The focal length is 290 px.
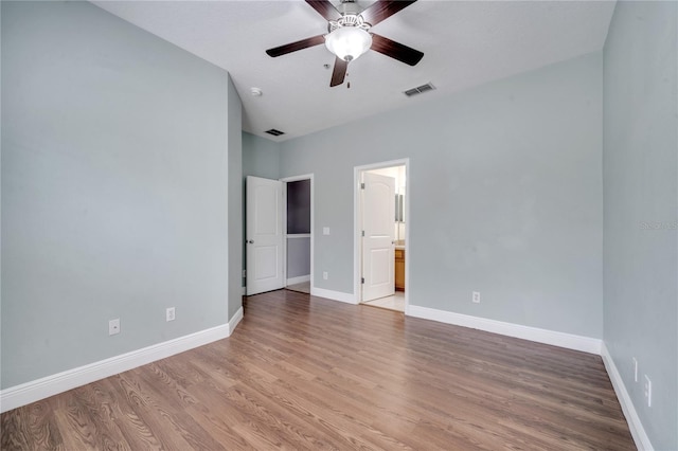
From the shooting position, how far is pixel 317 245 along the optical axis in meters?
4.89

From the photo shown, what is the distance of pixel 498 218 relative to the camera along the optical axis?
10.4 ft

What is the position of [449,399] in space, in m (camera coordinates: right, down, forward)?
(0.74, 1.17, 1.96)

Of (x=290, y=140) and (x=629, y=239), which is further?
(x=290, y=140)

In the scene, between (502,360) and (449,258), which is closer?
(502,360)

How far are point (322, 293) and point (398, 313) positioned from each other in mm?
1404

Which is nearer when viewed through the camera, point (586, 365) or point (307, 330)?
point (586, 365)

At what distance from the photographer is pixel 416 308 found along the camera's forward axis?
3734mm

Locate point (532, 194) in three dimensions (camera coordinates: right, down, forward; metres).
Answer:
(1.96, -0.32, 2.96)

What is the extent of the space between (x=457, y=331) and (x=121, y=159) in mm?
3584

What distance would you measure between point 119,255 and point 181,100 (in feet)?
4.92

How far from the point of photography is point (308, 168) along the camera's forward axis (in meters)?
5.03

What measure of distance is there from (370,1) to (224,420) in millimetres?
2920

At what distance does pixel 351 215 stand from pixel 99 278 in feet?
9.98

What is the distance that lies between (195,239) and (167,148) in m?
0.86

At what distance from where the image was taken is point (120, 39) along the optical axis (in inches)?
91.6

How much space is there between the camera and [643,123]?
1551 mm

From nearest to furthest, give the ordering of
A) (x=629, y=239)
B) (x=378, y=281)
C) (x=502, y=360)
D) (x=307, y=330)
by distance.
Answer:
1. (x=629, y=239)
2. (x=502, y=360)
3. (x=307, y=330)
4. (x=378, y=281)

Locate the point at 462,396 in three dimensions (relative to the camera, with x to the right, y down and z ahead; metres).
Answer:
(0.84, 1.17, 2.00)

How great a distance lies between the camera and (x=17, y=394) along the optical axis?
1.86 m

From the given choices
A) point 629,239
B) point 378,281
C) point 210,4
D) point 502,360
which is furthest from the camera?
point 378,281

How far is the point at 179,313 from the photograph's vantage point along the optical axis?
8.90ft

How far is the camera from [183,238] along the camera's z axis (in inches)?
108
